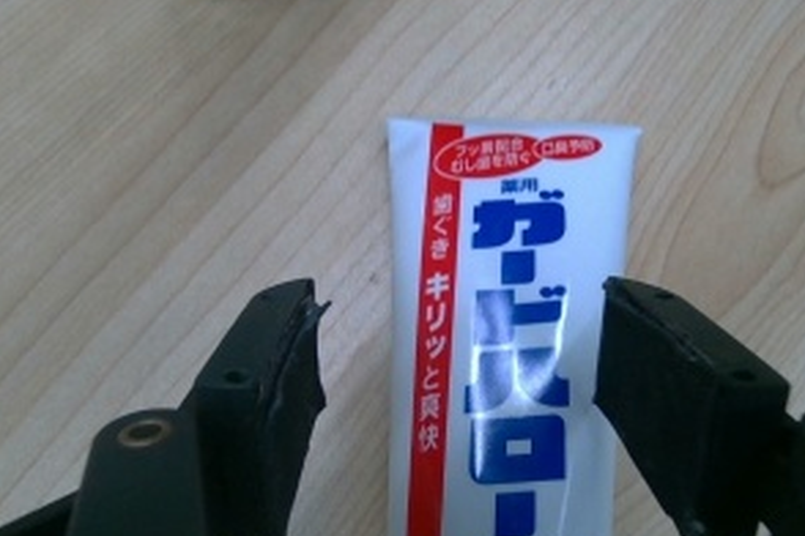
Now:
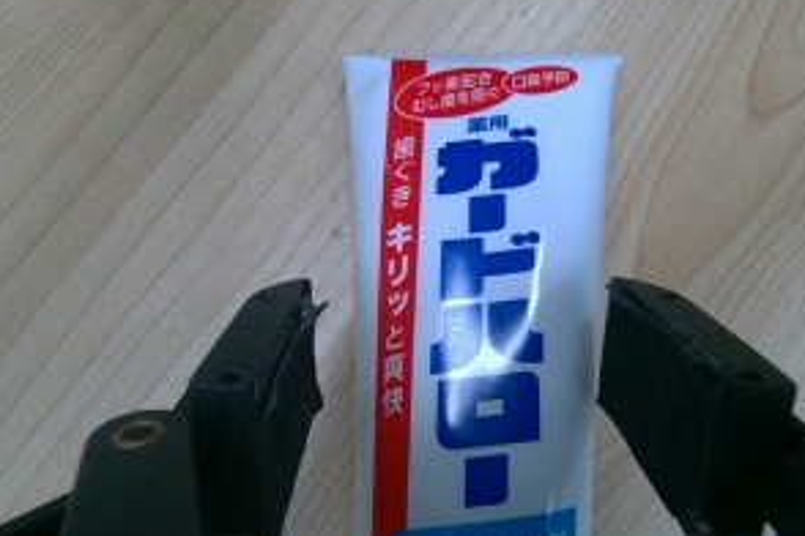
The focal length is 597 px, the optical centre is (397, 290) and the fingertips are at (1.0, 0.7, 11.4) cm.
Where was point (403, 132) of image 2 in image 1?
[442, 190]
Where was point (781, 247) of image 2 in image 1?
[788, 307]
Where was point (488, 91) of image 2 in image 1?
[520, 156]
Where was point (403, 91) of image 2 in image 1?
[442, 153]
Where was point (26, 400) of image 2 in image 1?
[74, 424]
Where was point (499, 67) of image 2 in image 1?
[530, 134]
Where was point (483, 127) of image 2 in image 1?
[515, 188]
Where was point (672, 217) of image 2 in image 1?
[686, 276]
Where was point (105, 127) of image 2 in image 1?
[163, 172]
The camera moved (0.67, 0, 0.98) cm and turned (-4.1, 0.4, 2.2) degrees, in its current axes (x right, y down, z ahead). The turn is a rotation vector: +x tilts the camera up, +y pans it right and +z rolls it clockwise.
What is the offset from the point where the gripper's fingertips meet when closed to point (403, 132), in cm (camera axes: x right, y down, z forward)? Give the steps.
Match in image 1: (442, 190)
Lens distortion: small
Corrected for the turn = (442, 190) rotated by (4.1, -0.4, -2.2) degrees = (434, 144)
Shift in x = 434 - 403 = 31 px
Pixels from centre = 434 - 397 = 37 px
Depth = (focal length · move right - pixels from centre · move ahead) / shift = (597 · 0.67 - 37 · 0.98) / 31 = (399.99 - 36.26) / 31 = 363.73 / 31 = 11.7 cm
Right of the camera = (x - centre x) · depth / focal length = (403 - 397) · 11.7 / 597 = 0.1 cm
Down from the camera = (y - centre y) · depth / focal length = (132 - 290) · 11.7 / 597 = -3.1 cm
Offset = (right, down, depth) - fingertips = (0.1, -3.1, 11.7) - (1.0, 0.7, 11.4) = (-0.9, -3.8, 0.3) cm
Is that point where the fingertips would close? no
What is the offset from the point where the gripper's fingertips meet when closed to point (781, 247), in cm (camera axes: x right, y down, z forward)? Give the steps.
Match in image 1: (788, 307)
Lens distortion: small
Corrected for the turn = (788, 307) rotated by (4.1, -0.4, -2.2) degrees = (782, 249)
Shift in y = 249 - 247 = 2 px, too small to triangulate
Depth ≈ 13.4 cm
Right of the camera = (x - centre x) · depth / focal length = (781 - 397) · 13.4 / 597 = 8.6 cm
Down from the camera = (y - centre y) · depth / focal length = (247 - 290) · 13.4 / 597 = -1.0 cm
Offset = (right, down, depth) - fingertips = (8.6, -1.0, 13.4) - (1.0, 0.7, 11.4) = (7.6, -1.7, 2.0) cm
Is that point where the fingertips would close? no
